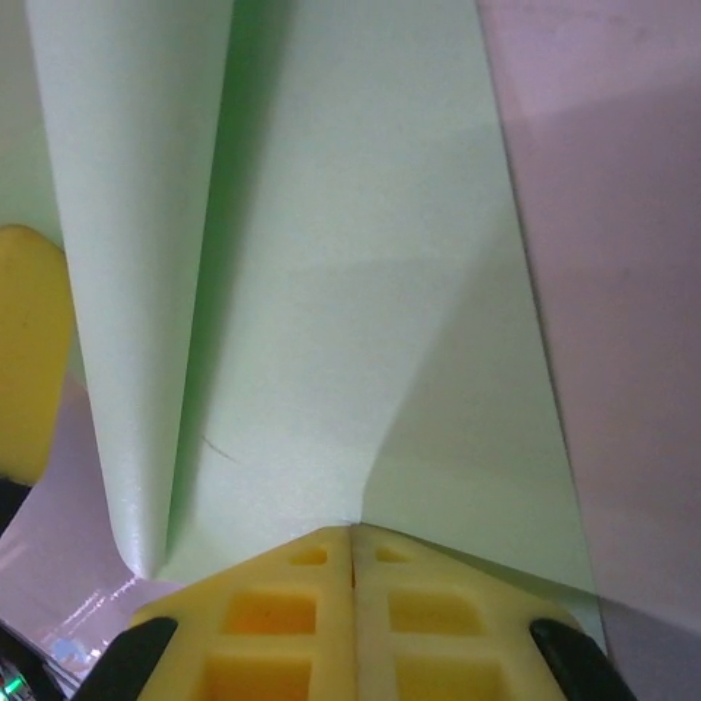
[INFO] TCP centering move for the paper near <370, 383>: Right: 0 centimeters, up: 4 centimeters
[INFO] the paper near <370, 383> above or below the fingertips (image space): Above
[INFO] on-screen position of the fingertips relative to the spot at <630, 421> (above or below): Below
